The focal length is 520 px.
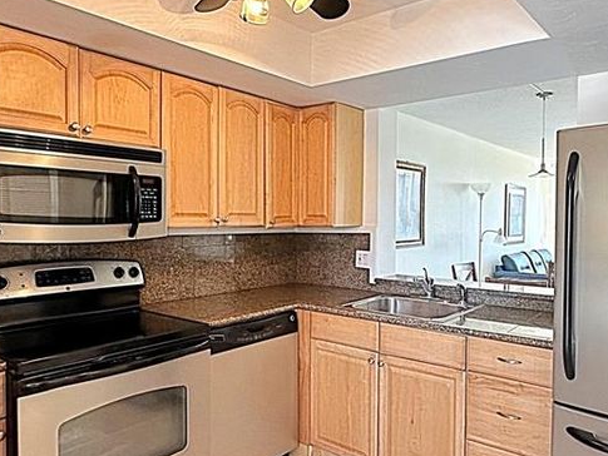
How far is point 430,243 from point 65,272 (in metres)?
3.90

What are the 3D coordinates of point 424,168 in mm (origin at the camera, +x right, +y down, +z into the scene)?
(1263, -613, 5307)

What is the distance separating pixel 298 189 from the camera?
10.9ft

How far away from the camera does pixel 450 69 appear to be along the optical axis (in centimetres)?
240

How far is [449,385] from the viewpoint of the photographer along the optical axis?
2.37m

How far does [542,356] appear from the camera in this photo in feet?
6.81

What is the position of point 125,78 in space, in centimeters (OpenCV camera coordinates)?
(-79, -68, 245)

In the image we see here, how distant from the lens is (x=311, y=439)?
116 inches

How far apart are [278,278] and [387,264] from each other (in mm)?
771

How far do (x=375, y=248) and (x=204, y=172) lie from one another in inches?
47.9

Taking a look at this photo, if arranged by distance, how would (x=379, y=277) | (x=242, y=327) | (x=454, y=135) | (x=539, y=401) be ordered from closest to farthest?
(x=539, y=401) < (x=242, y=327) < (x=379, y=277) < (x=454, y=135)

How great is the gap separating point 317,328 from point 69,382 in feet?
4.36

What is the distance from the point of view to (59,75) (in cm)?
222

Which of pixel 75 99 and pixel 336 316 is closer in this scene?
pixel 75 99

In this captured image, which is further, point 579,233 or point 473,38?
point 473,38

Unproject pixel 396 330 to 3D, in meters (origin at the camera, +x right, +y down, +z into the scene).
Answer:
(0.47, 0.51, 2.55)

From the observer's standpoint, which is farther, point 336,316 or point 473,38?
point 336,316

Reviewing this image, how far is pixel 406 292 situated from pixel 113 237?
67.6 inches

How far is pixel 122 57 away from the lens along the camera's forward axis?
2416mm

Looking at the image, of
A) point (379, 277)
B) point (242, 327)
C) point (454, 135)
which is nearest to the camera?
point (242, 327)

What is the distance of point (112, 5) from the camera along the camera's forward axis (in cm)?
197

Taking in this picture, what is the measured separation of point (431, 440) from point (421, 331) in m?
0.52

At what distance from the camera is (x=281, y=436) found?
2.87 m
